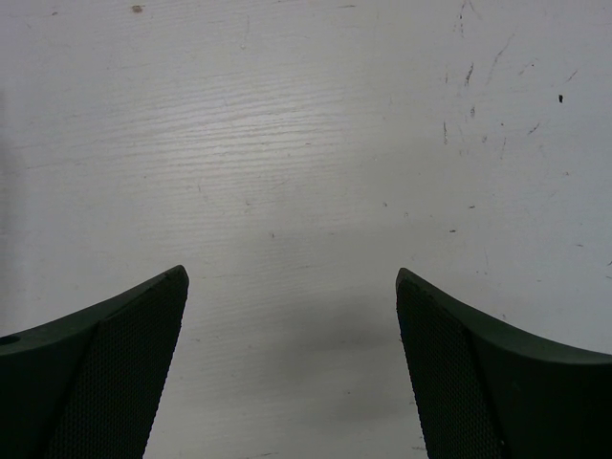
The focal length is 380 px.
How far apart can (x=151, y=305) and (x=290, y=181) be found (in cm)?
16.1

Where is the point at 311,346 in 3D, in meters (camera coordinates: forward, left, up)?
(0.267, -0.004, -0.079)

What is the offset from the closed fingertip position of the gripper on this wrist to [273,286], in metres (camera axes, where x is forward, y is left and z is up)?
(0.115, 0.016, -0.019)

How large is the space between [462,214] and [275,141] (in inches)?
5.55

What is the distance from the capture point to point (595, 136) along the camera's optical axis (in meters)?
0.263

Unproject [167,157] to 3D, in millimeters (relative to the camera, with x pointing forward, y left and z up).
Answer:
(258, 96, 54)

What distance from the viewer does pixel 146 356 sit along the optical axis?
112 millimetres

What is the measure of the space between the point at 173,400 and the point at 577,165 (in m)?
0.334

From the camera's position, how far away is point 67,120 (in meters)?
0.255

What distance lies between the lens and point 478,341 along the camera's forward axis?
78 mm

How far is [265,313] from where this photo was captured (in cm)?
26.5

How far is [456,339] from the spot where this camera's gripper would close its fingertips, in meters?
0.075

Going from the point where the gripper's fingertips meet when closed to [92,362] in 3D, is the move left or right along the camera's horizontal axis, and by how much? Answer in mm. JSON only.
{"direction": "left", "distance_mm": 42}

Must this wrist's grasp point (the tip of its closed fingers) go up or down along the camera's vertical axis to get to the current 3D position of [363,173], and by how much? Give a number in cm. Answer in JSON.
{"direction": "up", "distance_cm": 6.0}

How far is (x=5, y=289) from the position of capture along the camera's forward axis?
0.260 m

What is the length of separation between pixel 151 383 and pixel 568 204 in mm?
288

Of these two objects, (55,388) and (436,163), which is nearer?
(55,388)

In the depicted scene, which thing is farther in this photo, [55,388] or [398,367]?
[398,367]

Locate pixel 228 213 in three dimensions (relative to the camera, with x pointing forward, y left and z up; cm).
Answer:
(26.1, 5.4, 1.5)

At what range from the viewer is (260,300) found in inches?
10.40

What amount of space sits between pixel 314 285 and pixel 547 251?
0.170 metres

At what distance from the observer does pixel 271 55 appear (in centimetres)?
25.6

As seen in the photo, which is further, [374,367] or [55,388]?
[374,367]

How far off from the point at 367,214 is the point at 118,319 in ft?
0.637

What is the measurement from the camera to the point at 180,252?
10.29 inches
